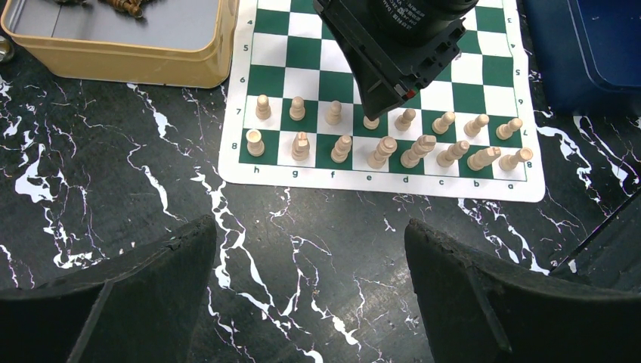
Q1. From the jaws, how far left or right is the blue tray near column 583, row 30? [centimeters]
A1. Close to 27.0 centimetres right.

Q2. How far are the fingers' ends from the board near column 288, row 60? [centimeters]
A2. The board is 25.2 centimetres away.

Q3. How far is the blue tray in front of your fingers, counting only the gripper's forward direction? [centimeters]
A3. Looks like 24.1 centimetres.

Q4. I need the approach-axis distance from the fingertips to the pawn near column 472, row 128. [centimeters]
A4. It's 17.9 centimetres.

Q5. Does the end effector need a leftward or rightward shift to align with the pawn near column 472, row 128?
A5. For the pawn near column 472, row 128, it's right.

